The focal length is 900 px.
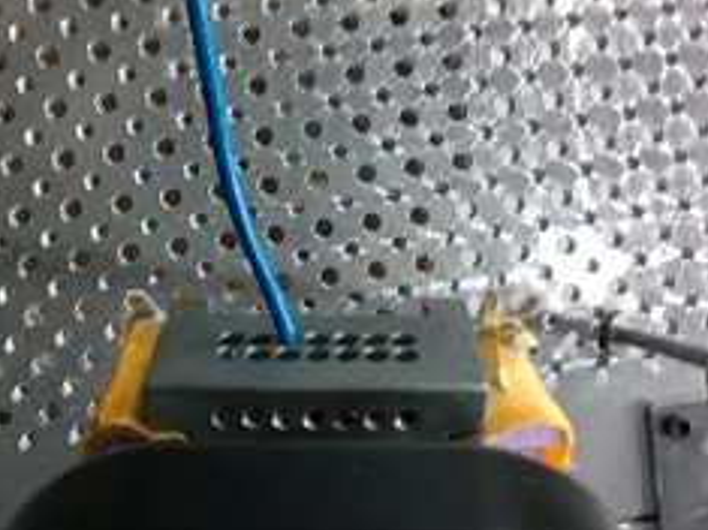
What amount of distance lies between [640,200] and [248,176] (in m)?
0.17

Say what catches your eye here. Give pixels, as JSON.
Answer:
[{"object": "connector", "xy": [308, 368]}]

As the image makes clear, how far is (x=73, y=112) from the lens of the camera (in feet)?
1.18

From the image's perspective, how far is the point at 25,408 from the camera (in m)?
0.36

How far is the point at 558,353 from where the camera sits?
0.39m

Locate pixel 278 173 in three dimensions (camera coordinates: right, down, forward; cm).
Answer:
(-3.1, -3.8, 36.9)

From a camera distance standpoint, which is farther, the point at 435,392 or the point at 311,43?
the point at 311,43

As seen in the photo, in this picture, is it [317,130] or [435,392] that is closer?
[435,392]

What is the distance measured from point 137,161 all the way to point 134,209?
19mm

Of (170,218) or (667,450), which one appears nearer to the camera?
(170,218)

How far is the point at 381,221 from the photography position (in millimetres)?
376

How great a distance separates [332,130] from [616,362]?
0.15 meters

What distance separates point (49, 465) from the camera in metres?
0.36

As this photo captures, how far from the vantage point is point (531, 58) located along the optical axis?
14.94 inches

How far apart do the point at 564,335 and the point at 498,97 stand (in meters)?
0.10

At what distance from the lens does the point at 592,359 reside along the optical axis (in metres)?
0.39

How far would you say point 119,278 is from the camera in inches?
14.33

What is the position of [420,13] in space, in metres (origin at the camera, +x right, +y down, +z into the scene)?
(0.027, -0.102, 0.373)
